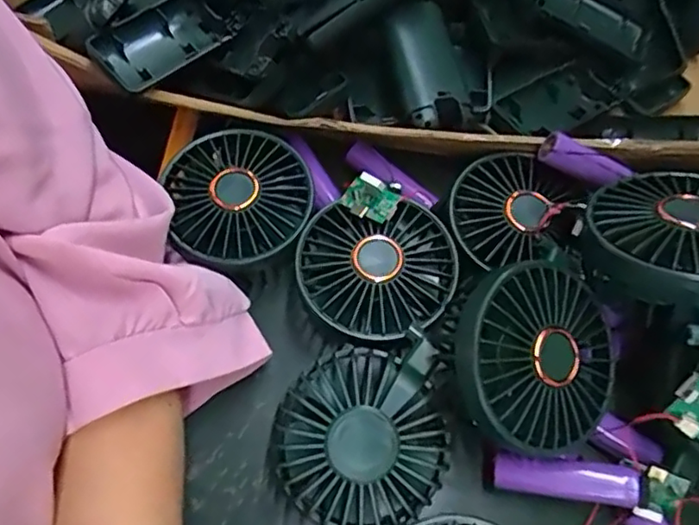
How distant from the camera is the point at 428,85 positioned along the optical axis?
1.227 feet

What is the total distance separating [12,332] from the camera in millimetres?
246

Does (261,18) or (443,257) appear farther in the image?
(261,18)

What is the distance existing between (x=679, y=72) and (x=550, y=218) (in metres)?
0.159

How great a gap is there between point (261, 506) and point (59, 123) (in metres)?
0.208

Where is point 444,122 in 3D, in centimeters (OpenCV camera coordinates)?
(5.7, -8.3, 36.9)

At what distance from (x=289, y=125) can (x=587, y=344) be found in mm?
207

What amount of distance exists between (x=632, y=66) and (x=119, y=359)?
0.362 meters

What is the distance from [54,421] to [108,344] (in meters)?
0.038

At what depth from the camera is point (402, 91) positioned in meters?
0.378

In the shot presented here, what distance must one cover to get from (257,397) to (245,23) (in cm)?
23.1

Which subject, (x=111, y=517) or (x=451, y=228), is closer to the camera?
(x=111, y=517)

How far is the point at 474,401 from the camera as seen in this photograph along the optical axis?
0.887 ft

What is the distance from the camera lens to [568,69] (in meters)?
0.421

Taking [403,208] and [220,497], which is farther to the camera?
[403,208]

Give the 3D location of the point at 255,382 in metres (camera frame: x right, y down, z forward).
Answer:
(-0.053, 0.068, 0.349)

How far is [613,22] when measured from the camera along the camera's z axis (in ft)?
1.400

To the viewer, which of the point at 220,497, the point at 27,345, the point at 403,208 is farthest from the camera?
the point at 403,208

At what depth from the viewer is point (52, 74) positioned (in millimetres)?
272

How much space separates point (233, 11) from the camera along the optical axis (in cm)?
39.0

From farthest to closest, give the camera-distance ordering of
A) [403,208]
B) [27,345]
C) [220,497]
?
[403,208]
[220,497]
[27,345]

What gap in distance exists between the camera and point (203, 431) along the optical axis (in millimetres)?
334

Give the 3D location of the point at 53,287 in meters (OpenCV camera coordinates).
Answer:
(-0.128, 0.011, 0.268)
